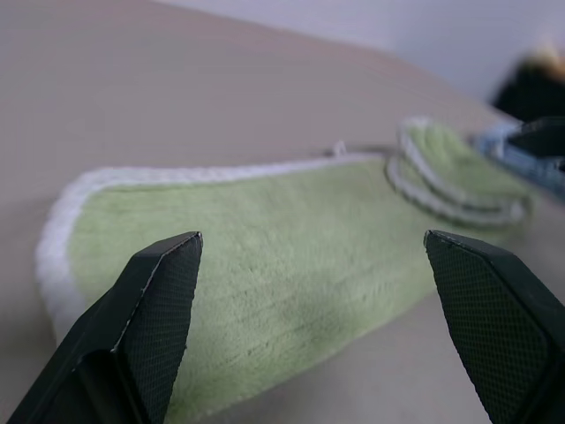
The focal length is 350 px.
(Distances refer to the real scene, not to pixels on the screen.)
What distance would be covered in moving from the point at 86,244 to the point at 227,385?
0.271ft

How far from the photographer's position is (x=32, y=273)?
0.130 m

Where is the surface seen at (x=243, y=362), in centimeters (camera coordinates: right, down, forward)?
(-1.5, 5.5, 12.9)

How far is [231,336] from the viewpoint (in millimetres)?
135

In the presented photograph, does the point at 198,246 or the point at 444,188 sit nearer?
the point at 198,246

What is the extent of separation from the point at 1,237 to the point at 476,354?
169mm

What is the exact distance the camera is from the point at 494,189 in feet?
0.912

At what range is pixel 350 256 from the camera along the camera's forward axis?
193 mm

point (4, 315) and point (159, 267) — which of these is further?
point (4, 315)

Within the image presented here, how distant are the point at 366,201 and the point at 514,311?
185 mm

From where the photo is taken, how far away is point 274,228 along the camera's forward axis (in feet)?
0.633

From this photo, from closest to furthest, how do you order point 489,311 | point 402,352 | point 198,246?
point 489,311, point 198,246, point 402,352

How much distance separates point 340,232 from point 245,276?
7.3cm

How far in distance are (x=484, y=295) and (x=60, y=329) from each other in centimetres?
12.9

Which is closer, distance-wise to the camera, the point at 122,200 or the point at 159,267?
the point at 159,267

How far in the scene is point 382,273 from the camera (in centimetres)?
19.2

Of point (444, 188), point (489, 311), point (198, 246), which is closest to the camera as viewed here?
point (489, 311)

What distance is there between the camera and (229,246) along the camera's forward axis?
0.172 m

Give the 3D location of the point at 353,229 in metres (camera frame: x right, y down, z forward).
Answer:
(0.044, 0.010, 0.215)

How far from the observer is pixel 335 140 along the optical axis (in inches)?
12.39

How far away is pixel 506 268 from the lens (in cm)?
7.2

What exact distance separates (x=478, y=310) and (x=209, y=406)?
88 millimetres

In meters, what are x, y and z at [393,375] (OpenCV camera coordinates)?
(0.047, 0.069, 0.146)
